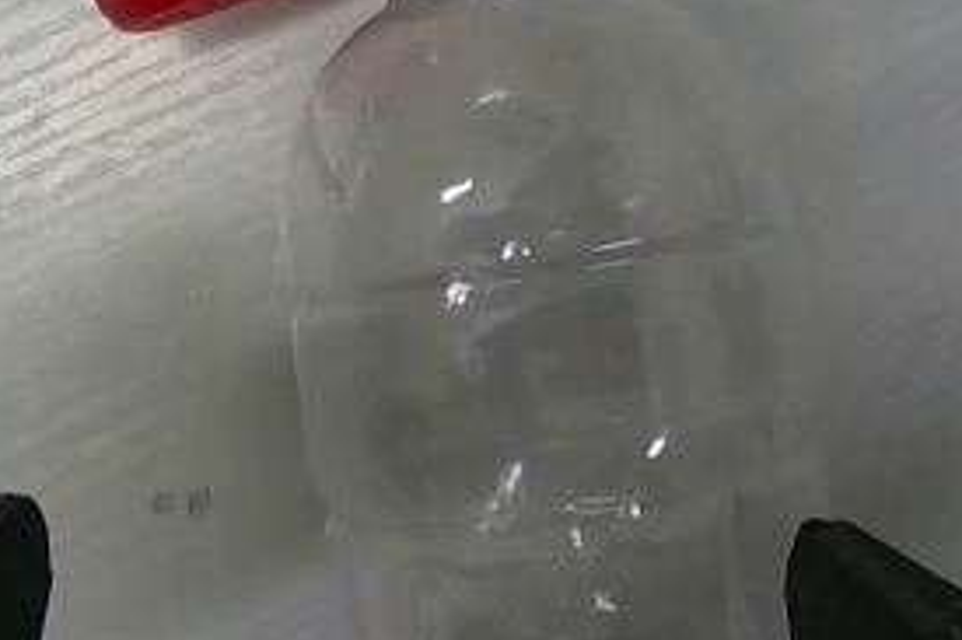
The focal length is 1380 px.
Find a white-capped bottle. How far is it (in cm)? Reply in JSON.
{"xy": [540, 232], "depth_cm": 17.9}
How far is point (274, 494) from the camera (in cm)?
20.7
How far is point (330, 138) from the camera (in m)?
0.187
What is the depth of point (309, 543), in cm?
20.9
